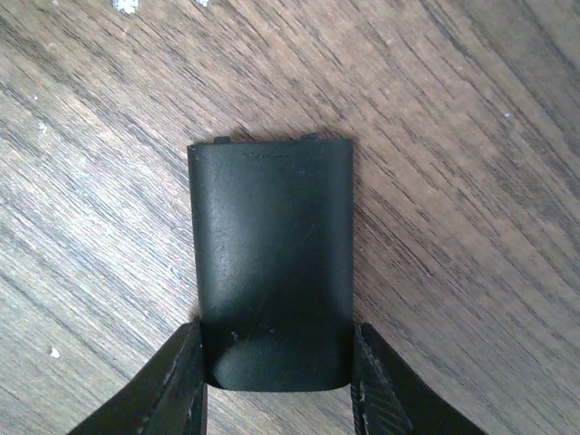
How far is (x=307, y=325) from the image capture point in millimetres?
84

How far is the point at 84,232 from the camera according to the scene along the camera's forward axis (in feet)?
0.307

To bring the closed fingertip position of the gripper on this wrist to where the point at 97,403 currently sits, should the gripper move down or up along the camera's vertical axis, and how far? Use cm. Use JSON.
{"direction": "down", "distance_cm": 2.3}

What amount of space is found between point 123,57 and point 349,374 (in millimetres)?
86

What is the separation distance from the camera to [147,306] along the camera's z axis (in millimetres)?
98

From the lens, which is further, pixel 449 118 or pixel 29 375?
pixel 29 375

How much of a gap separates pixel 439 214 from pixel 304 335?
45mm

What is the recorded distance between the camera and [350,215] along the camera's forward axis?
84 millimetres

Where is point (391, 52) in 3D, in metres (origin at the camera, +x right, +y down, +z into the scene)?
(0.023, -0.037, 0.079)

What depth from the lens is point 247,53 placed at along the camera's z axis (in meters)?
0.081

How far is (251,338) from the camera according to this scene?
0.281 feet

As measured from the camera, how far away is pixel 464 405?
10.0 centimetres

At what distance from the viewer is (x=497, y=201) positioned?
0.086 metres

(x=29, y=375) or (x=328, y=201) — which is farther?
(x=29, y=375)

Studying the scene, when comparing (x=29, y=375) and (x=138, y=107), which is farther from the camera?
(x=29, y=375)

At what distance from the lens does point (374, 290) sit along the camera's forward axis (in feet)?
0.306

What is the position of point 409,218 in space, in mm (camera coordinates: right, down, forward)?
(30, 0, 88)

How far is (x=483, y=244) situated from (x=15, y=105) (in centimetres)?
12.2

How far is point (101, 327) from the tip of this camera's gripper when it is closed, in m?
0.056

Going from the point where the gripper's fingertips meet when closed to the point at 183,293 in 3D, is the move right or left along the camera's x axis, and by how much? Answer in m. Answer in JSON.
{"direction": "left", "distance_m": 0.030}

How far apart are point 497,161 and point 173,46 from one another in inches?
3.18

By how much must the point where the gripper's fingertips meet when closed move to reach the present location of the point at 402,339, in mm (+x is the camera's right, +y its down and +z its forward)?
(30, -1, 1)

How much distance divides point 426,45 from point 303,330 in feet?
0.234

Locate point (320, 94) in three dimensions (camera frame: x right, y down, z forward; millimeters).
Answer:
(7, -29, 82)
